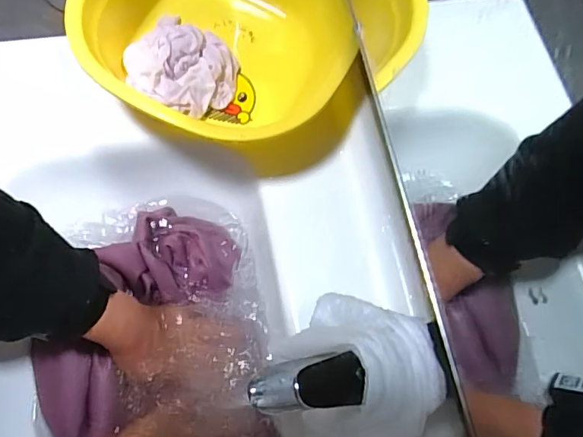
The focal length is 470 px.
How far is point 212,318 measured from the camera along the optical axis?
504 mm

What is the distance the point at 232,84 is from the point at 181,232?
6.73 inches

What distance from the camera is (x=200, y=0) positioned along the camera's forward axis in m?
0.532

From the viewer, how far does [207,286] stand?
0.512 metres

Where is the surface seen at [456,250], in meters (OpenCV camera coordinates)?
(0.152, 0.030, 0.462)

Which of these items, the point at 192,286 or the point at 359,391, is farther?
the point at 192,286

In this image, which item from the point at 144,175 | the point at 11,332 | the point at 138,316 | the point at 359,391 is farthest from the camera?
the point at 144,175

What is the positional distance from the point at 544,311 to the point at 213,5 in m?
0.489

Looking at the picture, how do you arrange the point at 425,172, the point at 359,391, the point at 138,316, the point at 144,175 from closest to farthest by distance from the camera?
the point at 359,391, the point at 138,316, the point at 144,175, the point at 425,172

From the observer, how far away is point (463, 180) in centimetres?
56.8

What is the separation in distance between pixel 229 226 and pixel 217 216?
1.9 cm

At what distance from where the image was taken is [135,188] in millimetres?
503

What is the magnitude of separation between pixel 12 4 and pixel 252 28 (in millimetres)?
1264

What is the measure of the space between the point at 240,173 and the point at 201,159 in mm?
43

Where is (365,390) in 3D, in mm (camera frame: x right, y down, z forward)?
(38, 91, 257)

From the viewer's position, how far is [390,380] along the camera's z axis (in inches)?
10.27

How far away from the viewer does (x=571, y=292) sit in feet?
1.684

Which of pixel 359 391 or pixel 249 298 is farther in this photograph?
pixel 249 298

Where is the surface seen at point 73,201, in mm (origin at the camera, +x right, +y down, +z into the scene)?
(-243, -19, 501)

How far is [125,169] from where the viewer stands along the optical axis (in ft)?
1.594

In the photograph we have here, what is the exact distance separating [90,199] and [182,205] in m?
0.102

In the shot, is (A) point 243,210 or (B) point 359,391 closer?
(B) point 359,391

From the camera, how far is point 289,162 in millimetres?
470
